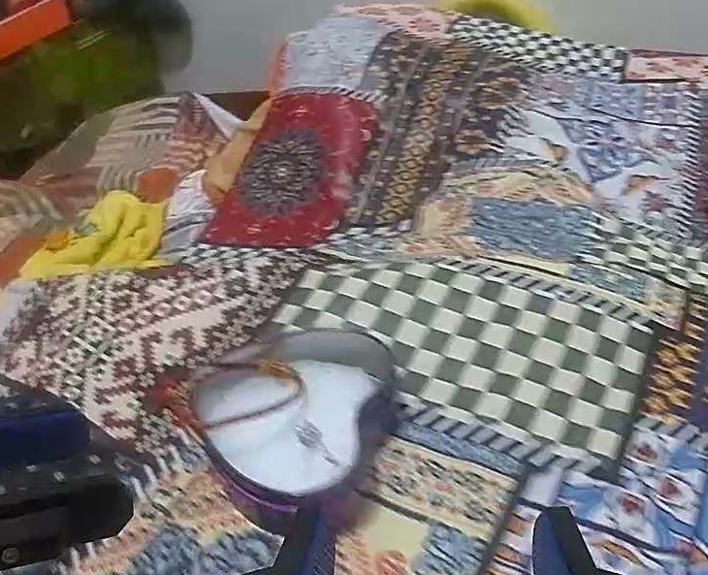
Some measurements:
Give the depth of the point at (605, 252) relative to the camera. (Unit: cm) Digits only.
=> 38.5
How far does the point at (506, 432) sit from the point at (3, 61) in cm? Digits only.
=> 164.2
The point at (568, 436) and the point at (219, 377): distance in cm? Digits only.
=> 17.0
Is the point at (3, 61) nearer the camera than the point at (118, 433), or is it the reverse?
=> point at (118, 433)
